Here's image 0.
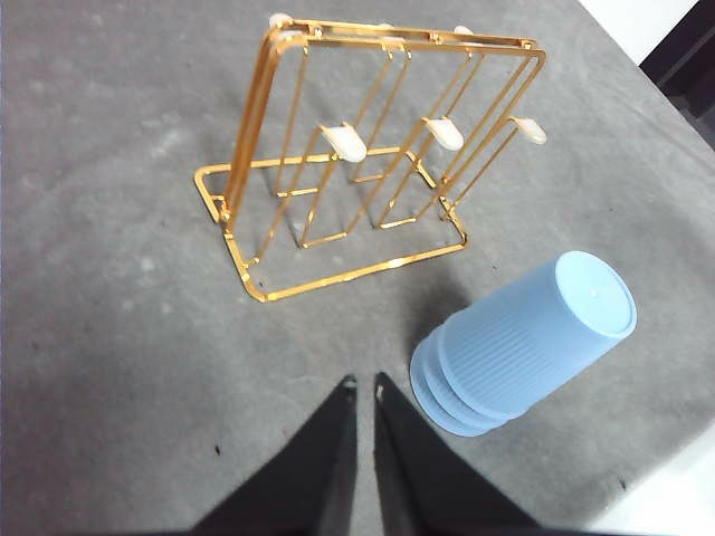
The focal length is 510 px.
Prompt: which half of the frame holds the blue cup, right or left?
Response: right

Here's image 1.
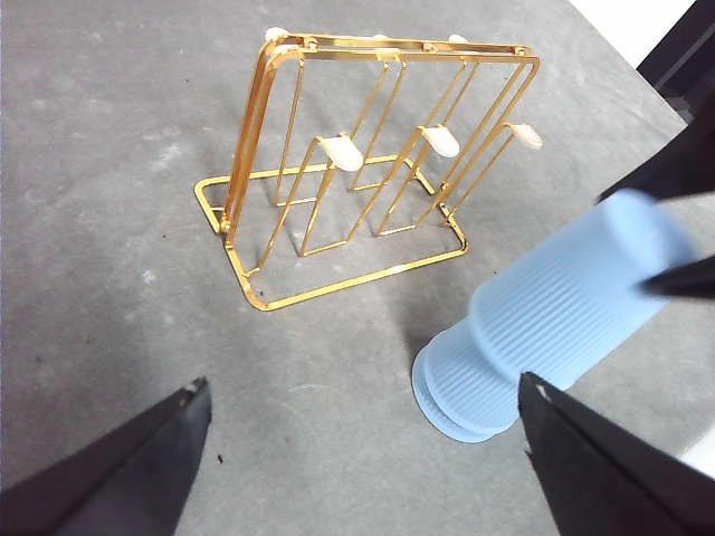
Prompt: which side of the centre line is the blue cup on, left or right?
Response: right

